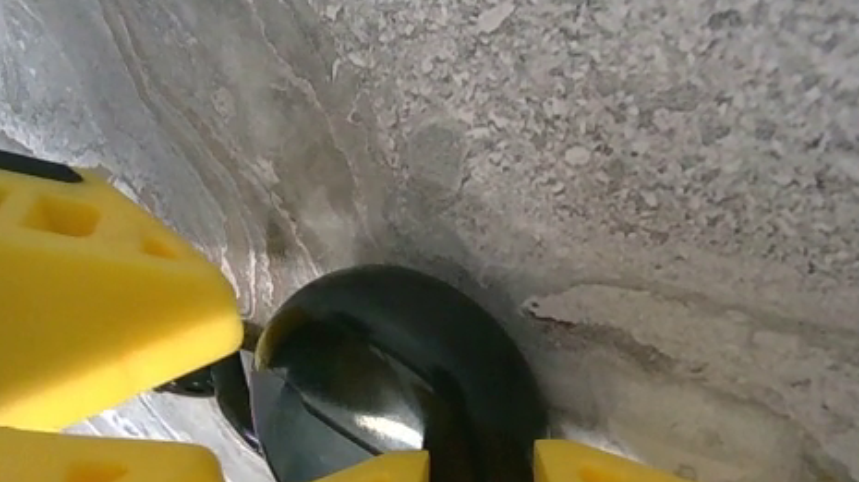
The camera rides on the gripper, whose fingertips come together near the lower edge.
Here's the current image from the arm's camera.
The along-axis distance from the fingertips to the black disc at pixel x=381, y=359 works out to 7 millimetres.
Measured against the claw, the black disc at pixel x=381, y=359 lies left.
